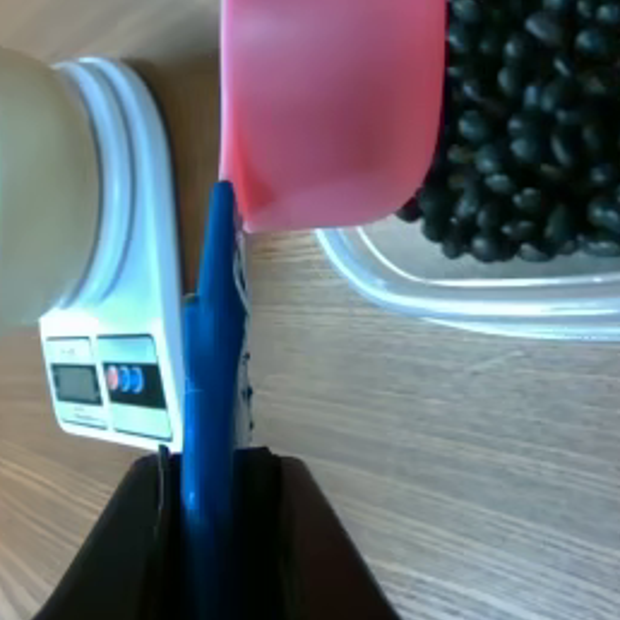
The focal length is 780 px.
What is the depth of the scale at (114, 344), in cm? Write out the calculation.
Physical size ~ 21.3 cm
Opposite edges: (111, 61), (111, 440)
Size in pixels = 440 - 61 = 379 px
Distance = focal length * physical size / size in pixels = 780 * 21.3 / 379 = 43.8 cm
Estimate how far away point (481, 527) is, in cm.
26.2
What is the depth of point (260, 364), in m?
0.358
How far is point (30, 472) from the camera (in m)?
0.592
